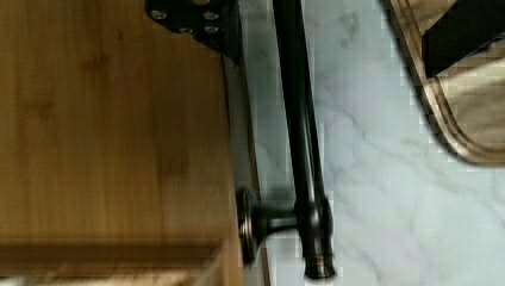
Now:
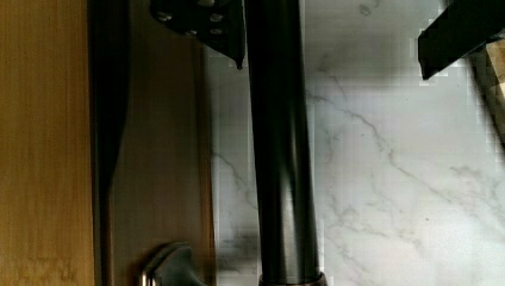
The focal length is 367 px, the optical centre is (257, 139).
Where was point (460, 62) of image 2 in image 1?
[403, 76]
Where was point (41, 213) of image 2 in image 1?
[207, 164]
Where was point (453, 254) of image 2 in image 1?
[402, 191]
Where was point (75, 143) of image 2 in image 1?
[220, 134]
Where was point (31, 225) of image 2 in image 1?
[204, 169]
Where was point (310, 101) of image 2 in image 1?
[313, 104]
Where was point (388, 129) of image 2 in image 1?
[362, 119]
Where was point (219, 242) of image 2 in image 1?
[262, 193]
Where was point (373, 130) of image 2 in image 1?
[352, 120]
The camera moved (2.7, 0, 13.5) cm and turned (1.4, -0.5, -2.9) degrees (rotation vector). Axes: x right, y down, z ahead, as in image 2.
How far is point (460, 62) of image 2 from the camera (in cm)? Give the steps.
In image 1: (403, 76)
Lens distortion: small
With the camera's turn undone = (403, 76) rotated by (-1.4, 0.5, 2.9) degrees = (409, 93)
Disparity in x = 409 - 460 = -51 px
Pixels from centre = 409 - 257 = 152 px
Depth = (focal length · move right - pixels from centre · move ahead) / disparity = (367 · 2.7 - 152 · 13.5) / (-51) = (990.9 - 2052) / (-51) = -1061.1 / (-51) = 20.8 cm
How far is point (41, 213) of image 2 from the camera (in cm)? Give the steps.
In image 1: (207, 164)
Lens distortion: small
With the camera's turn undone = (207, 164) rotated by (-1.4, 0.5, 2.9) degrees = (209, 171)
Disparity in x = 209 - 41 = 168 px
Pixels from centre = 209 - 257 = -48 px
Depth = (focal length · move right - pixels from centre · move ahead) / disparity = (367 · 2.7 - (-48) · 13.5) / 168 = (990.9 - (-648)) / 168 = 1638.9 / 168 = 9.8 cm
